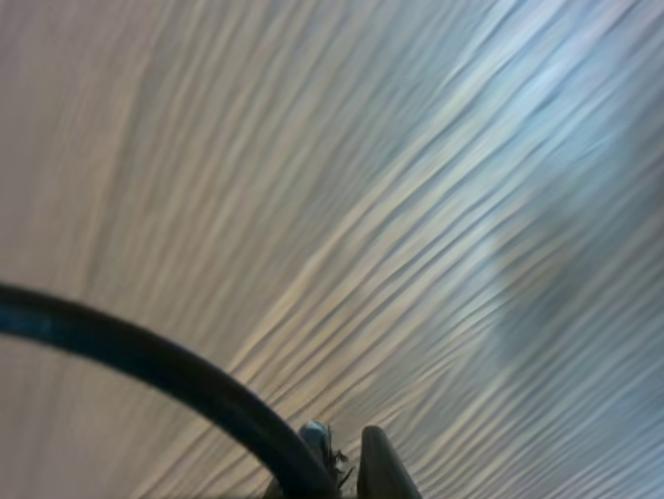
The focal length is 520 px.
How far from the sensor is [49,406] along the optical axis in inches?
13.39

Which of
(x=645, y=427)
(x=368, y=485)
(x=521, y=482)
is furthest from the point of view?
(x=521, y=482)

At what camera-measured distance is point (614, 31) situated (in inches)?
6.07

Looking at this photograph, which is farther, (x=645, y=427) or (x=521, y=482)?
(x=521, y=482)

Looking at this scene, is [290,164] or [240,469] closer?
[290,164]

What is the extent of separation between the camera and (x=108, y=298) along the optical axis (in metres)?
0.290

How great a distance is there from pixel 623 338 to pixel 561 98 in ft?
0.268

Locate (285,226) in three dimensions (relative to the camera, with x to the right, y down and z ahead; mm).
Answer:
(-20, -10, 225)

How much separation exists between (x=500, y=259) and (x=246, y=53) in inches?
5.16

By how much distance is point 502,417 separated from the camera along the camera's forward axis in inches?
7.69

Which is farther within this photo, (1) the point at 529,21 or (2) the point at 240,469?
(2) the point at 240,469

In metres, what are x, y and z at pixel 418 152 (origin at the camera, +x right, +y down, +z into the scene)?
(0.032, -0.036, 0.191)

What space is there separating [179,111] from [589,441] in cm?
21.6

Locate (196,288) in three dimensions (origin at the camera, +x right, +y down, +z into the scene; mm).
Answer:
(-65, 19, 257)

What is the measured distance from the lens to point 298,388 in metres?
0.239

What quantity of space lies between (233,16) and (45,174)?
15.0 centimetres

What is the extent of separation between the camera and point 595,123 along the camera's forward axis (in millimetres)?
161

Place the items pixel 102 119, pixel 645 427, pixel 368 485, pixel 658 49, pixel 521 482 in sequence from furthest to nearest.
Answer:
1. pixel 102 119
2. pixel 521 482
3. pixel 645 427
4. pixel 658 49
5. pixel 368 485

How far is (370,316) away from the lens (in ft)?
0.703

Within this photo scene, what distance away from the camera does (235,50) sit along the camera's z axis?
8.64 inches

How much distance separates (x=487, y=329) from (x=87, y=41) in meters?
0.229

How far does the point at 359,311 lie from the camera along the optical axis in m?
0.216

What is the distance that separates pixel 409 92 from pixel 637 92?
74 mm
